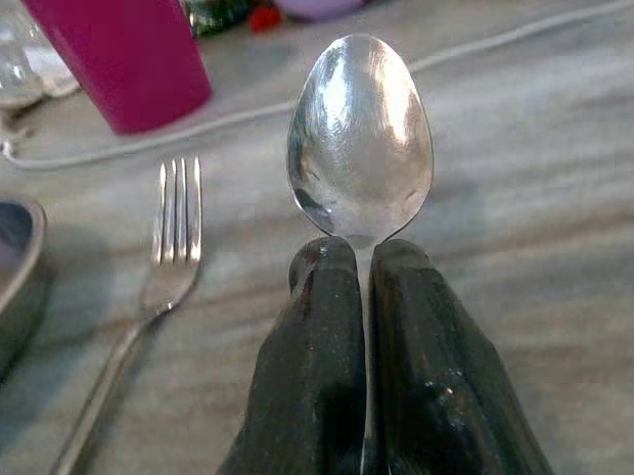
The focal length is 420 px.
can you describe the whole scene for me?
a dark two-fingered gripper reaches in from the bottom, with a shiny metal spoon at its fingertips. a fork lies to the left on a greyish, streaky surface, next to the edge of a metal-looking dish. further back there's a magenta cup, a white cord and a few items cut off by the top of the frame.
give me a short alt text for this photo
robot gripper over a spoon on a cluttered table
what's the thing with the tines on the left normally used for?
picking up and eating food
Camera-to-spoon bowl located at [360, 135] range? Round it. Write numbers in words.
twelve centimetres
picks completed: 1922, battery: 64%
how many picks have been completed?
1922 picks
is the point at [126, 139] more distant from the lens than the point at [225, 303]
yep
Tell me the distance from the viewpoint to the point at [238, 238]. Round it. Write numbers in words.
seventeen centimetres
